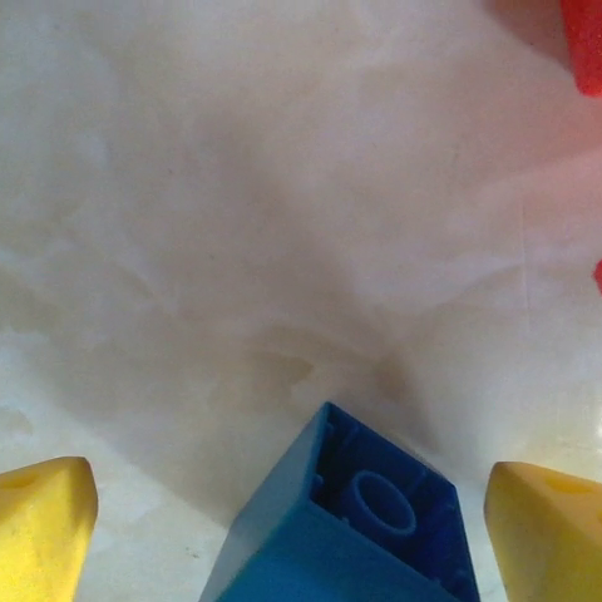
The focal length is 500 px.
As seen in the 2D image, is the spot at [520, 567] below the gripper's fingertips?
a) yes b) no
a
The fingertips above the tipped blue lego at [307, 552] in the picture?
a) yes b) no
a
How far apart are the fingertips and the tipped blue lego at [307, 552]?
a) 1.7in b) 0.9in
b
